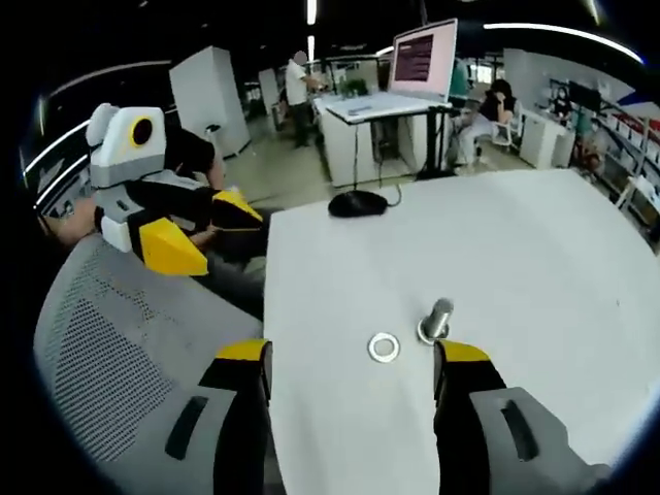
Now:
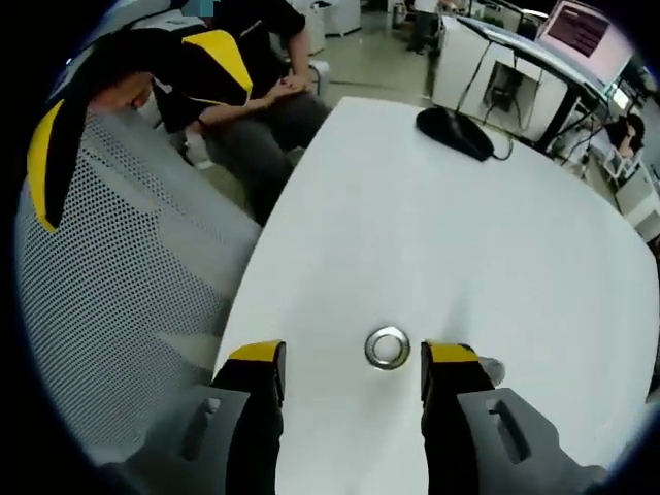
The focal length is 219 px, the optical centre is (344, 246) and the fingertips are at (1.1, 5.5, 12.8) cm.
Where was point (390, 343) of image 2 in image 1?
[384, 343]
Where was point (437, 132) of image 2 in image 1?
[345, 212]
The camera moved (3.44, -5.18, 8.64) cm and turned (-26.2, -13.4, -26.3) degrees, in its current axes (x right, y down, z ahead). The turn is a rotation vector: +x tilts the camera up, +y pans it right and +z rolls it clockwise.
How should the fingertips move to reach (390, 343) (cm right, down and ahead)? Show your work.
In image 1: (384, 343)
Lens distortion: small
Corrected for the turn = (384, 343) rotated by (26.2, 13.4, 26.3) degrees = (408, 260)
Disparity in y = 260 - 343 = -83 px
Pixels from centre = 260 - 246 = 14 px
Depth = (focal length * move down - pixels from centre * move ahead) / disparity = (219 * (-5.18) - 14 * 8.64) / (-83) = (-1134.42 - 120.96) / (-83) = -1255.38 / (-83) = 15.1 cm
Right of the camera ~ 3.5 cm
Down from the camera ~ 7.3 cm
From the fingertips = (right, down, depth) - fingertips = (3.5, 7.3, 15.1) - (1.1, 5.5, 12.8) = (2.4, 1.8, 2.3) cm
Between the fingers? no
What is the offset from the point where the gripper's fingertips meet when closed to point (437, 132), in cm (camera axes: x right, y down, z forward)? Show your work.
In image 1: (345, 212)
Lens distortion: too large to triangulate
Depth ~ 23.6 cm
Right of the camera ~ 12.0 cm
Down from the camera ~ -14.8 cm
From the fingertips = (right, down, depth) - fingertips = (12.0, -14.8, 23.6) - (1.1, 5.5, 12.8) = (10.9, -20.3, 10.8) cm
Between the fingers? no
